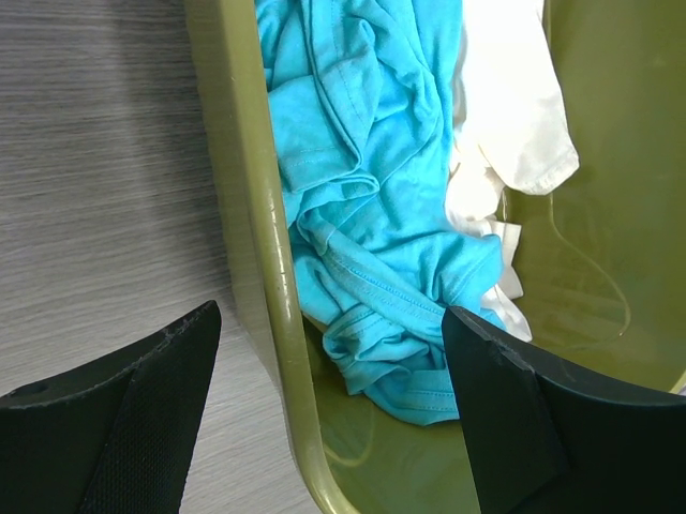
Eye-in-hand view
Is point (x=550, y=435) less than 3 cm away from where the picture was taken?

no

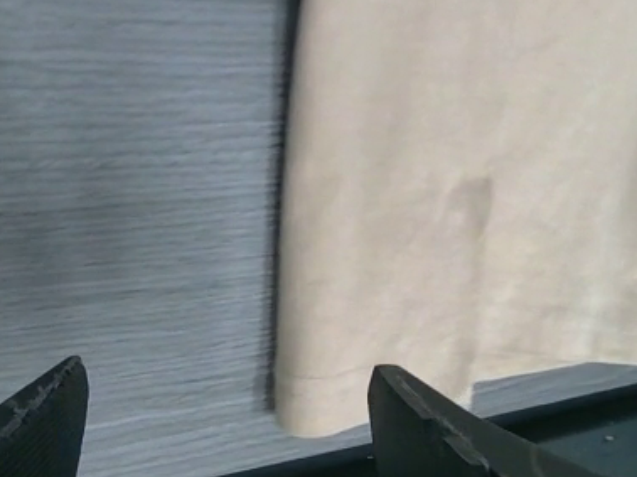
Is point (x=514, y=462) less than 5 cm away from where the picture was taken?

no

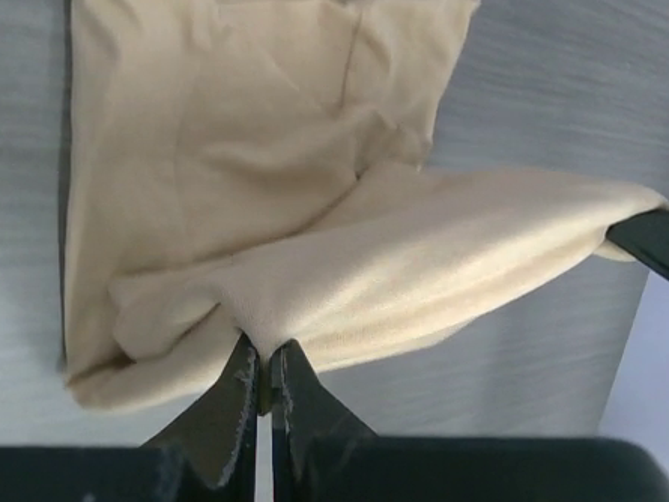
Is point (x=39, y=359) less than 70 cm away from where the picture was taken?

yes

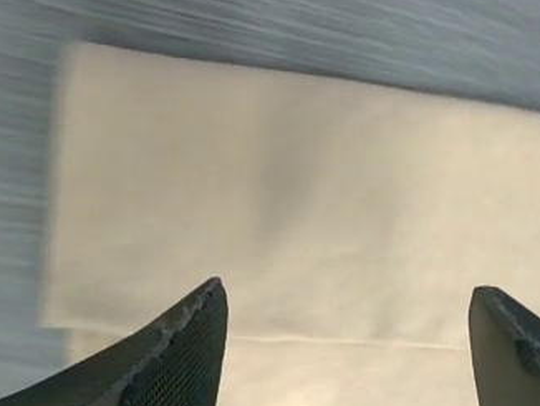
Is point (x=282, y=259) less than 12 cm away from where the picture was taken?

no

